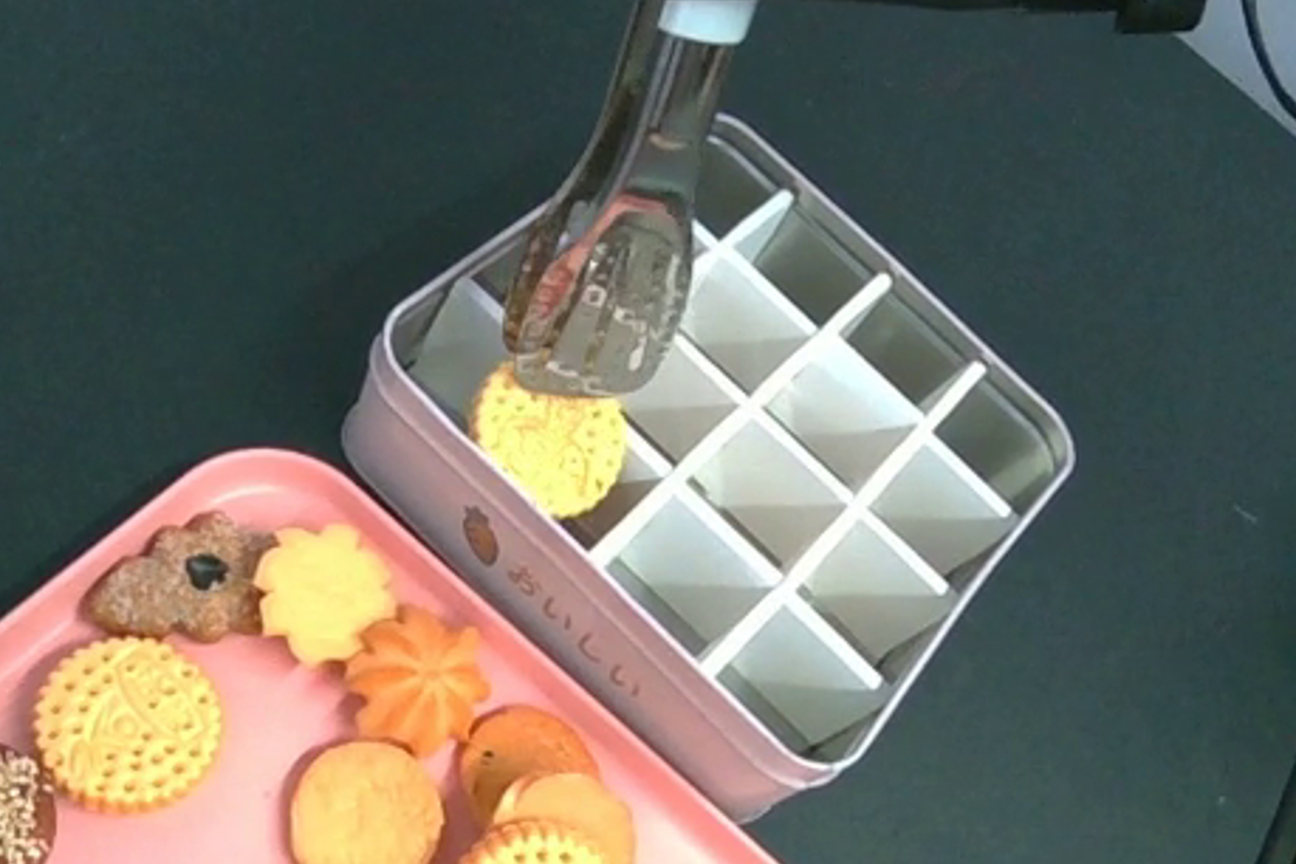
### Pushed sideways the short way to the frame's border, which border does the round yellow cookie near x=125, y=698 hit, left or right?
left

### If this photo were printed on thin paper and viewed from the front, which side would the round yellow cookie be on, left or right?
left

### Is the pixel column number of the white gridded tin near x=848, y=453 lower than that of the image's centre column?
no

